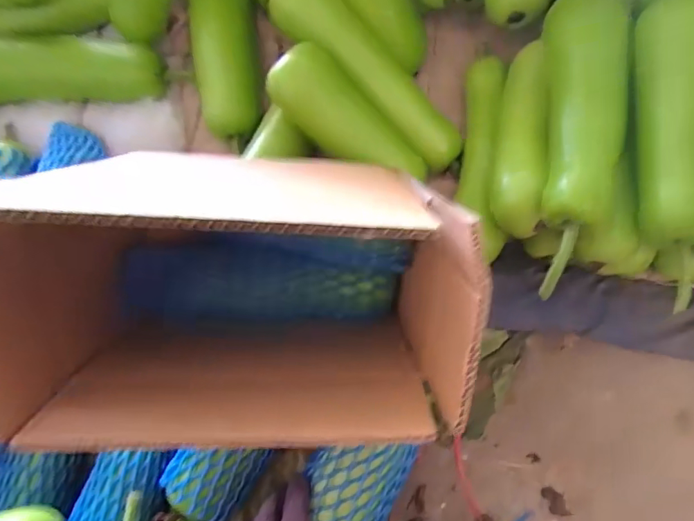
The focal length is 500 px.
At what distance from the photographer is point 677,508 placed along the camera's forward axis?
1.459 feet

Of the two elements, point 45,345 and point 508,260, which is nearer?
point 45,345

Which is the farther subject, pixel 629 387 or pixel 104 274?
pixel 629 387

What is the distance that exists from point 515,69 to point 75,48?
1.547ft

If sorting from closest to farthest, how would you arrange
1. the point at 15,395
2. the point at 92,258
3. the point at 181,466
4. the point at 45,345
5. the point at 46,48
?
the point at 15,395 → the point at 45,345 → the point at 92,258 → the point at 181,466 → the point at 46,48

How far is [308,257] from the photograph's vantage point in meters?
0.46

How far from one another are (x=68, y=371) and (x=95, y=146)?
0.949 feet

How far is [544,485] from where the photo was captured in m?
0.47

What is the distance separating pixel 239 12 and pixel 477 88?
27.6 centimetres

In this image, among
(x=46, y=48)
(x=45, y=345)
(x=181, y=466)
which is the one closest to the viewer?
(x=45, y=345)

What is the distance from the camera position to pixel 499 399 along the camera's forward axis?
19.57 inches

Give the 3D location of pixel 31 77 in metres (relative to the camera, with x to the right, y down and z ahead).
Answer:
(-0.338, -0.194, 0.616)

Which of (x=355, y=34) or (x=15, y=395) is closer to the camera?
(x=15, y=395)

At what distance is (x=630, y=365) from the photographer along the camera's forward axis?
0.49 metres

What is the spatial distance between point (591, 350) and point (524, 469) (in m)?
0.15

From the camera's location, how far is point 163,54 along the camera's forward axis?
637 mm

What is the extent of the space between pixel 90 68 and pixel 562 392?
2.039ft

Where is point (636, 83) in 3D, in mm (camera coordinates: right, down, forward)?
(253, -151, 419)

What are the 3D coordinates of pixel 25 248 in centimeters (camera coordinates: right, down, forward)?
(-20.0, -0.4, 34.6)

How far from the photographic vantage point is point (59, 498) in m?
0.49

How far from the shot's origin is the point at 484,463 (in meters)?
0.48

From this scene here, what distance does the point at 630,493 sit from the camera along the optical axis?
1.503 ft

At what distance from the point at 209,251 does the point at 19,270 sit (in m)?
0.15
